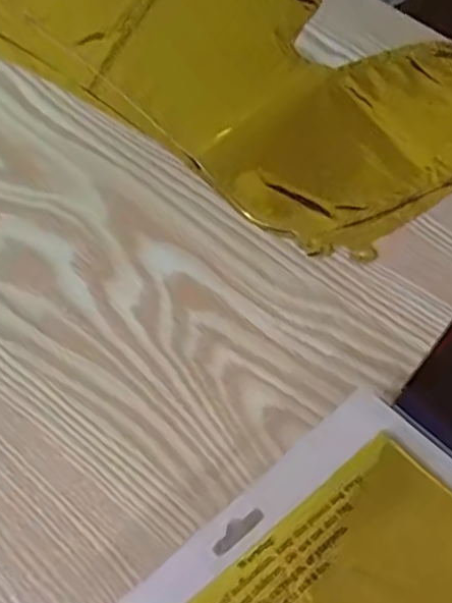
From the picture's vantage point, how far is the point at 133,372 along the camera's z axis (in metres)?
0.350

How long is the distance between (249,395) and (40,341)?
0.396 feet

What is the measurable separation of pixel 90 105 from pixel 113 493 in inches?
10.20

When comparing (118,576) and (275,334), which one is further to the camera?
(275,334)

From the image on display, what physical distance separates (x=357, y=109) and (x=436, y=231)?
113 millimetres

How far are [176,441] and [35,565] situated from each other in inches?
3.48

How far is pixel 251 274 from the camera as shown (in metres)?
0.379

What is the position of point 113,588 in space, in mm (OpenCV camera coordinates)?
(-53, 135, 300)

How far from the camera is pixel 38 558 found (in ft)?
1.010

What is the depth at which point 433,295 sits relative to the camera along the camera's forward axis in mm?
374

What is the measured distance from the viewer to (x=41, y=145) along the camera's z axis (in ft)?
1.378

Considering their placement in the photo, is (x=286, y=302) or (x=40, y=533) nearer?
(x=40, y=533)

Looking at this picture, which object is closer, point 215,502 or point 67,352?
point 215,502

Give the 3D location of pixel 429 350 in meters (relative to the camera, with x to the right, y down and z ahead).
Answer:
(0.116, 0.028, 0.359)

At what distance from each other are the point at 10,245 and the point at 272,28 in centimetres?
25.2

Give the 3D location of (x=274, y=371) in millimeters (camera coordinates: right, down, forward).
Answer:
(27, 39, 352)

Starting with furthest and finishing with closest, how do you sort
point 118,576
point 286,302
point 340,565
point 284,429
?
point 286,302
point 284,429
point 118,576
point 340,565

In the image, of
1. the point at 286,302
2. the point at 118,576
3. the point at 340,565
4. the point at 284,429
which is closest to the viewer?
the point at 340,565

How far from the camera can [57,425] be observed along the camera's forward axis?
1.104ft

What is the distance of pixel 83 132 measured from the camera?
42.4cm

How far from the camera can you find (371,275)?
0.381 m

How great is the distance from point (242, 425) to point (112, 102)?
0.240 metres

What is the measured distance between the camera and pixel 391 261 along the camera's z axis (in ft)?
1.263
